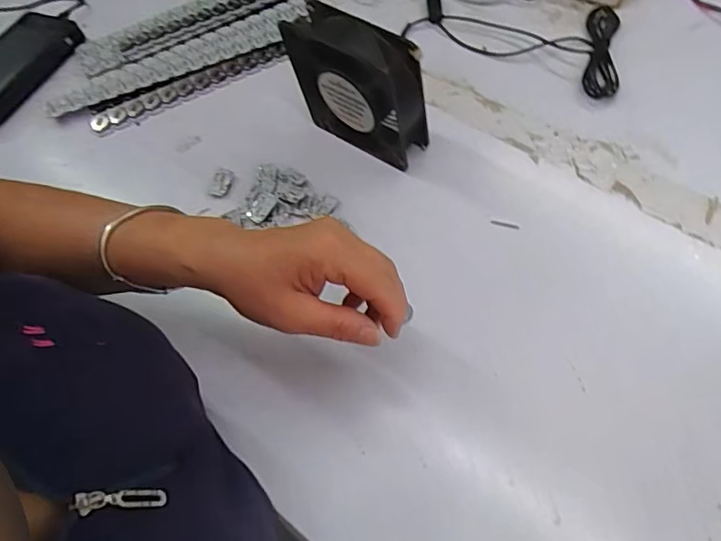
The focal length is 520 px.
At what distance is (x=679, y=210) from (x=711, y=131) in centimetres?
9.6

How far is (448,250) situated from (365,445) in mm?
172

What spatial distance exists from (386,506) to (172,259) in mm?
214

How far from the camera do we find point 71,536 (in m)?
0.239

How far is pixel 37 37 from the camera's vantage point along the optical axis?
0.650 meters

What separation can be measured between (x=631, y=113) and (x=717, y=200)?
12.2cm

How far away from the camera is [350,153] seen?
52.2 cm

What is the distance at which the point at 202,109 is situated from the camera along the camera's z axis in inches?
22.82

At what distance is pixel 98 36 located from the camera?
0.651 metres

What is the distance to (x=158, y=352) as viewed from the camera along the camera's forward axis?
0.335 metres

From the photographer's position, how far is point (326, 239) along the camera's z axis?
0.313 meters

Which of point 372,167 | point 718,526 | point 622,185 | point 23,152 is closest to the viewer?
point 718,526

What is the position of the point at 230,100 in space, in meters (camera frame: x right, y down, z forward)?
(-0.131, -0.179, 0.580)

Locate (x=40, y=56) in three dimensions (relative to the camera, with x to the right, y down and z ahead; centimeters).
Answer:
(-33.7, -23.2, 63.5)

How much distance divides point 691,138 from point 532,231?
18.3 centimetres

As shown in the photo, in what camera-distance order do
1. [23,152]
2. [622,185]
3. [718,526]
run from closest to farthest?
1. [718,526]
2. [622,185]
3. [23,152]

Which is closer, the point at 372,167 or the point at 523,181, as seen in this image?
the point at 523,181

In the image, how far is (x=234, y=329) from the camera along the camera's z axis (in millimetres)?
451

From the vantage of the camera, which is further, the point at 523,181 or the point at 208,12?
the point at 208,12

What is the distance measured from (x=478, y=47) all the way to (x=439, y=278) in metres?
0.295

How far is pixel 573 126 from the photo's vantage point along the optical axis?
1.598ft

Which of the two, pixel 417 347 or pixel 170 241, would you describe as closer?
pixel 170 241

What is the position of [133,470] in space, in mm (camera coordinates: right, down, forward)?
(-105, 96, 273)
